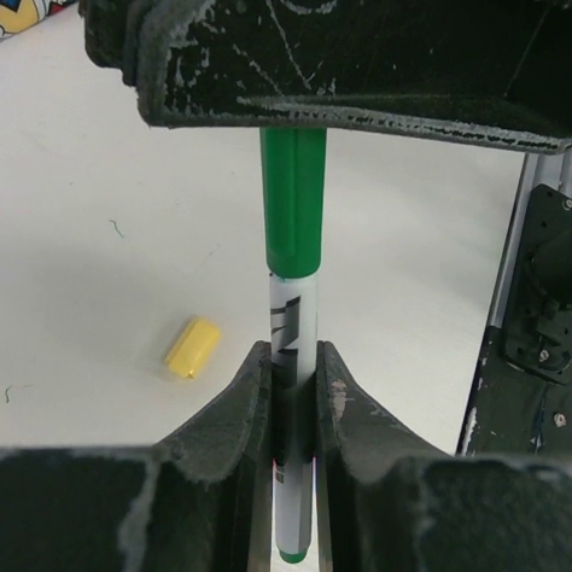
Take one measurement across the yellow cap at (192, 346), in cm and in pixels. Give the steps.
Physical size ≈ 4.4 cm
Opposite edges: (176, 375), (208, 320)
Apparent size = sqrt((208 - 176)^2 + (375 - 320)^2) = 64 px
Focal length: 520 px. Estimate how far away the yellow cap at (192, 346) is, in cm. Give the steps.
Distance = focal length * physical size / apparent size = 520 * 4.4 / 64 = 35.8 cm
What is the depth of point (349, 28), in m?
0.068
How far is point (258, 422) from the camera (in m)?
0.088
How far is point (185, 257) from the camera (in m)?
0.395
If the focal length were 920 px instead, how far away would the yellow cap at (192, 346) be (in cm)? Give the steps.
Distance = focal length * physical size / apparent size = 920 * 4.4 / 64 = 63.3 cm
